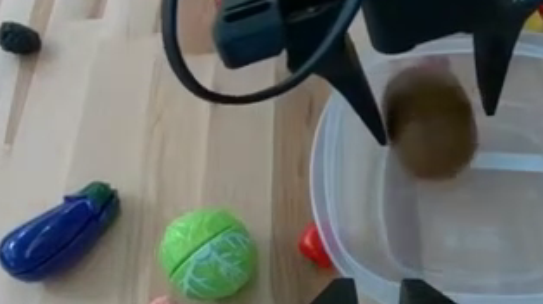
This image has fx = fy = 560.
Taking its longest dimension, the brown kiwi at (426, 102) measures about 6.5 cm.
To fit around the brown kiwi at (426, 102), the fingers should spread 4.6 cm.
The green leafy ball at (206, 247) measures 5.0 cm across.
